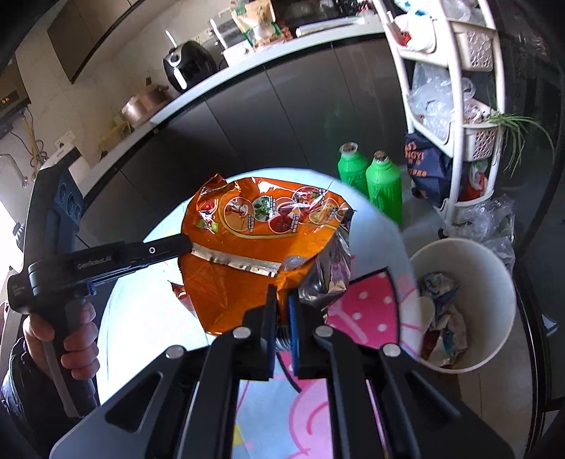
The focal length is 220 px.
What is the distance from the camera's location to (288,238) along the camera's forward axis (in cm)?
15.3

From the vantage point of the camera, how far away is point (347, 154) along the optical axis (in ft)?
2.45

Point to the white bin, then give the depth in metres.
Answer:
(463, 307), 0.306 metres

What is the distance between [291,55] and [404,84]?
461mm

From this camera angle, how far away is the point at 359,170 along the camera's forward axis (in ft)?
2.47

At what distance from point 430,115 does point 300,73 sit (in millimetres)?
540

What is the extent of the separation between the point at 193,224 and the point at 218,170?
38.78 inches

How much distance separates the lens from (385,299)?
0.551 feet

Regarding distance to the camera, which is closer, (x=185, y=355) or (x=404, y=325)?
(x=185, y=355)

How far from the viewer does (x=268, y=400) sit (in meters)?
0.15

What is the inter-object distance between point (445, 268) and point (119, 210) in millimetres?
988

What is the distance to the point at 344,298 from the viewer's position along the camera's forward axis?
18.6cm

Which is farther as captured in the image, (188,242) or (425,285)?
(425,285)

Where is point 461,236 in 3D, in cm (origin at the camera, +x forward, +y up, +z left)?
(53.3, -0.4, -58.0)

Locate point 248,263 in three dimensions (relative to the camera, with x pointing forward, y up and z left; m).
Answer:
(0.155, -0.021, 0.025)

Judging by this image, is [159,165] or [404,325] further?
[159,165]

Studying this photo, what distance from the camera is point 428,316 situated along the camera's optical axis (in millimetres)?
287

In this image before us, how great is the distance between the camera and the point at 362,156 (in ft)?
2.48
